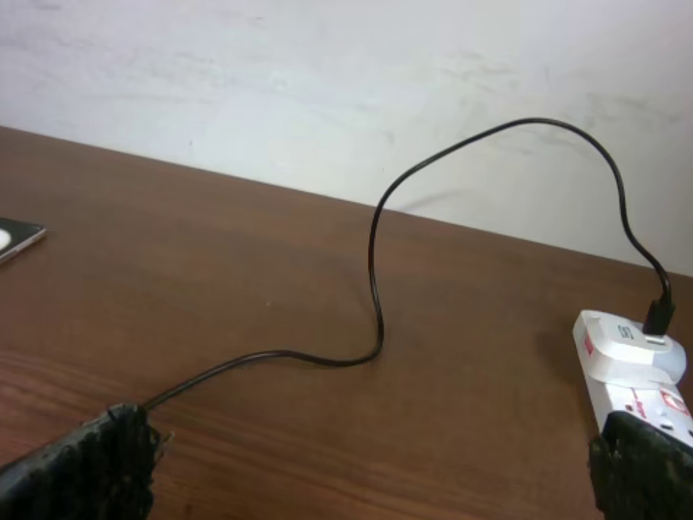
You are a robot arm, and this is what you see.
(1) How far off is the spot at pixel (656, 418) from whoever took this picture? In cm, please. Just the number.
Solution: 30.7
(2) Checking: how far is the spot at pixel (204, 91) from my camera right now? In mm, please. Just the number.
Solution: 622
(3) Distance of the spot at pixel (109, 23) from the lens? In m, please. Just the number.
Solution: 0.608
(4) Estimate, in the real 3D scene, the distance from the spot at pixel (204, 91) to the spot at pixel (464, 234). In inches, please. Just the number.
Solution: 15.2
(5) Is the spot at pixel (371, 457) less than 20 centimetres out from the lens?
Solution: no
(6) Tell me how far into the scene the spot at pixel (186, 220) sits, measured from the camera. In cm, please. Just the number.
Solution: 53.5
